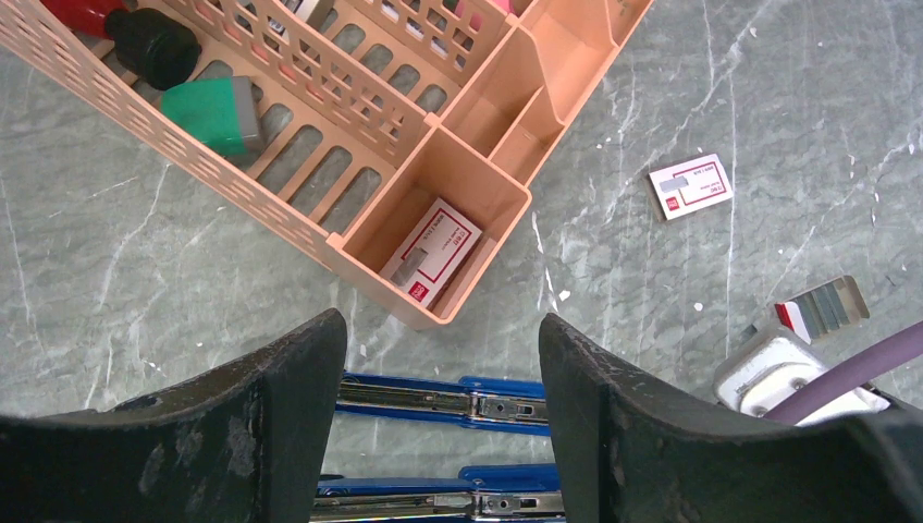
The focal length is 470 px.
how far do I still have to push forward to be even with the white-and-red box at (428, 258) That'd be 11.2 centimetres.
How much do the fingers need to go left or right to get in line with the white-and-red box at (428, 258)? Roughly 1.6 centimetres to the left.
